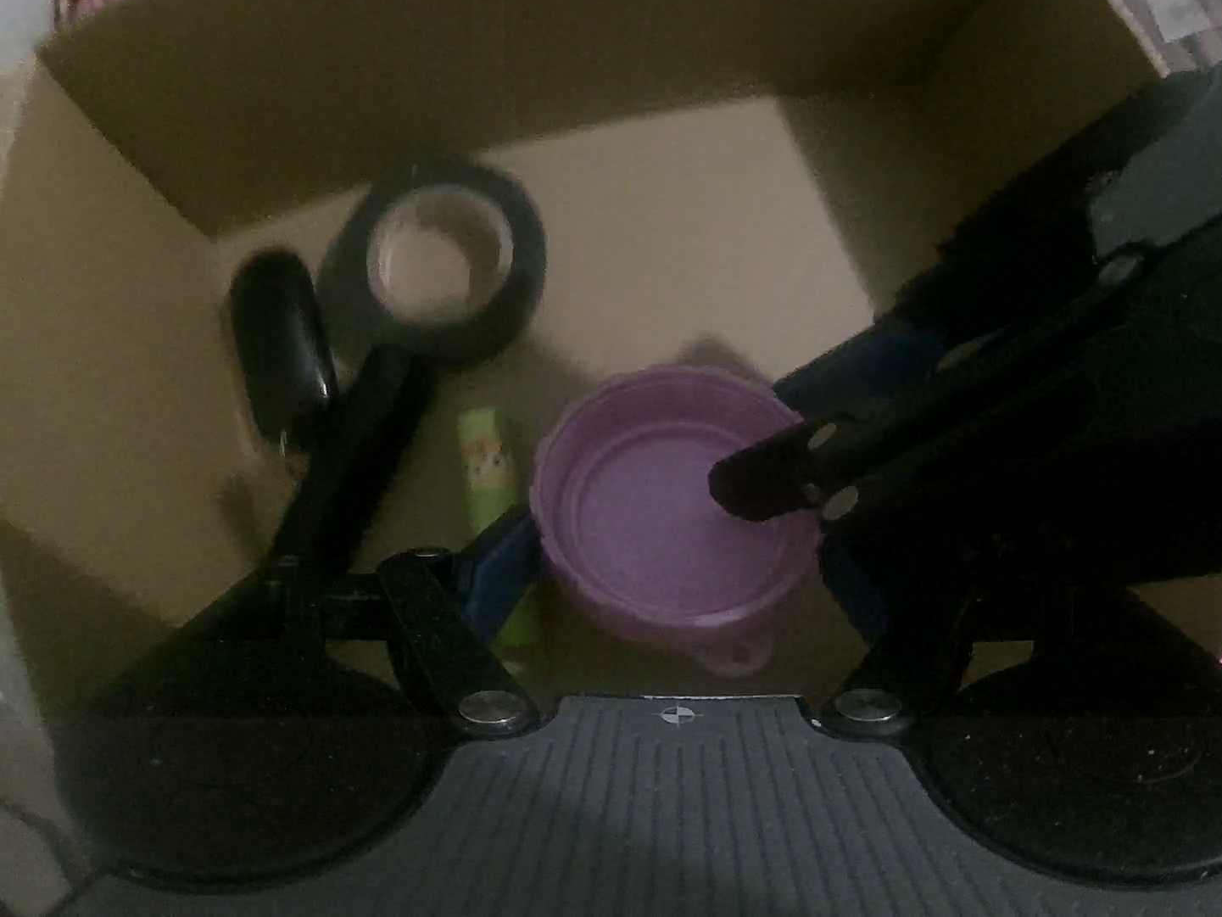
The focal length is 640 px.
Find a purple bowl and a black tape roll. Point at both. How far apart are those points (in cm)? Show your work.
Purple bowl: at (662, 494), depth ≈ 16.0 cm
Black tape roll: at (518, 290), depth ≈ 17.9 cm
Difference in the image plane ≈ 6.9 cm
Depth difference = 17.9 - 16.0 = 1.9 cm
Total distance = √(difference in the image plane² + depth difference²) = √(6.9² + 1.9²) = 7.2 cm
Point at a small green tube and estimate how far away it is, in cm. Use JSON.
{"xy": [486, 468], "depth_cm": 16.3}
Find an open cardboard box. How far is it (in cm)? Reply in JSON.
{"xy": [594, 27], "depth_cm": 17.3}
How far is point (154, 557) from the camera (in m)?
0.104
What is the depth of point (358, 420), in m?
0.154
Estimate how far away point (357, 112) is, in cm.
16.2
